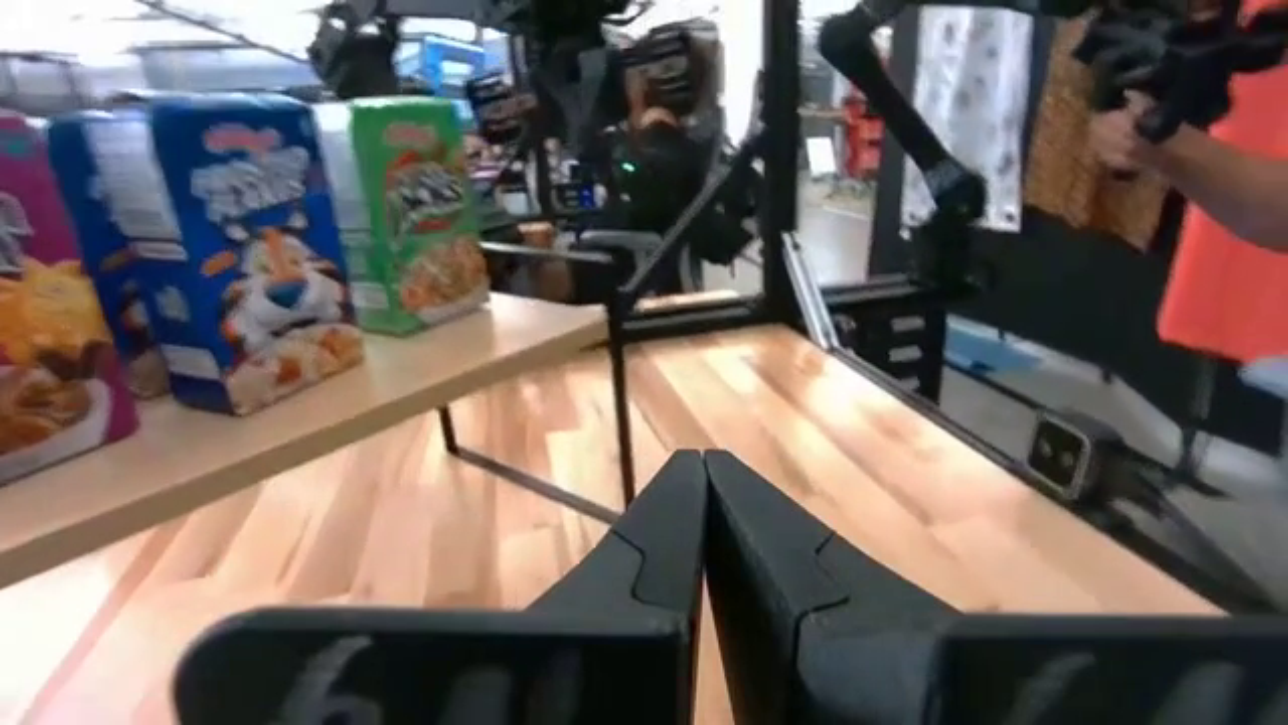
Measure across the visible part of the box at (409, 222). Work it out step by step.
Real size: about 12.4 cm
Edge pixels: (388, 99), (428, 325)
Apparent size = sqrt((428 - 388)^2 + (325 - 99)^2) = 230 px
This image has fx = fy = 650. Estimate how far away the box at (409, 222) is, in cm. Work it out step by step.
Distance = focal length * real size / apparent size = 650 * 12.4 / 230 = 35.0 cm
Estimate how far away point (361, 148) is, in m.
0.337
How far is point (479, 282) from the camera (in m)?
0.410
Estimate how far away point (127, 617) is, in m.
0.386
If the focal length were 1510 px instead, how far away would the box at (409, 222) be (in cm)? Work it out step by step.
Distance = focal length * real size / apparent size = 1510 * 12.4 / 230 = 81.4 cm
